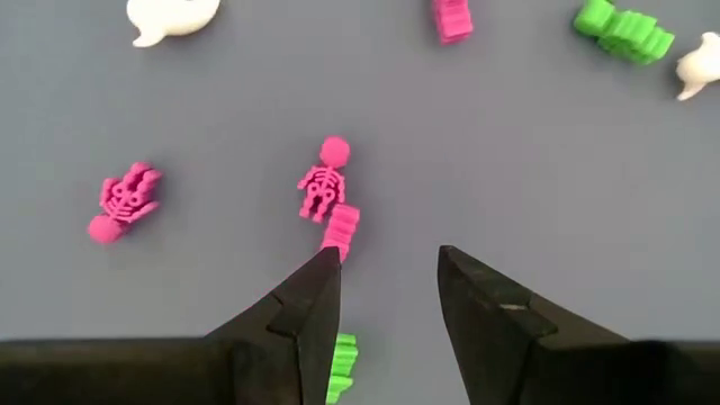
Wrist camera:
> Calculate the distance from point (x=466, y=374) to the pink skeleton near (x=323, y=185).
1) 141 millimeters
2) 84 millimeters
2) 84 millimeters
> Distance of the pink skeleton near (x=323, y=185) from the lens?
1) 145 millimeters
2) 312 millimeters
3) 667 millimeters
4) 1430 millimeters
1) 145 millimeters
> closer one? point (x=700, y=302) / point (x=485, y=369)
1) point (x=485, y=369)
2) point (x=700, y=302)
1) point (x=485, y=369)
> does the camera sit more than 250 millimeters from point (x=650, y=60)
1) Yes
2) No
2) No
